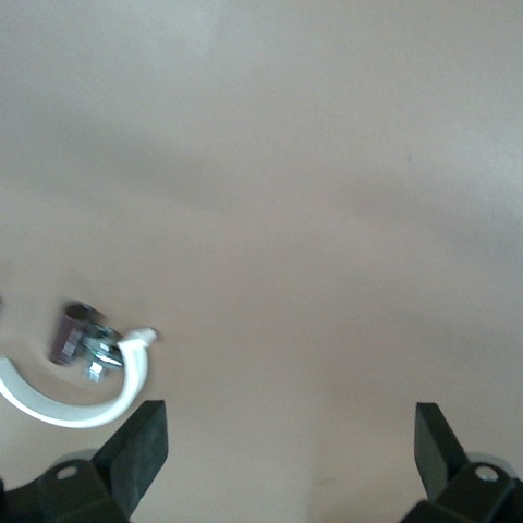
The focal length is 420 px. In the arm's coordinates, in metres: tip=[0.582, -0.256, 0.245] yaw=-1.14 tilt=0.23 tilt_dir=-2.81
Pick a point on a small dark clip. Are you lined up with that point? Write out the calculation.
Small dark clip: pixel (72, 332)
Going straight down, the gripper lands at: (311, 249)
Gap right in the picture ~ -0.237 m
Gap up in the picture ~ -0.077 m
Picture right, in the arm's axes = (cos(yaw), sin(yaw)) = (cos(-1.14), sin(-1.14)) = (0.418, -0.909)
Picture up, in the arm's axes = (-sin(yaw), cos(yaw)) = (0.909, 0.418)
Move = gap right * picture right + gap up * picture up = -0.237 * (0.418, -0.909) + (-0.077) * (0.909, 0.418) = (-0.169, 0.183) m
Goal = tip + move = (0.582, -0.256) + (-0.169, 0.183) = (0.413, -0.073) m
Length of the move = sqrt((-0.169)**2 + 0.183**2) = 0.249 m
Lined up (within 0.02 m)? 0.249 >= 0.02, so no
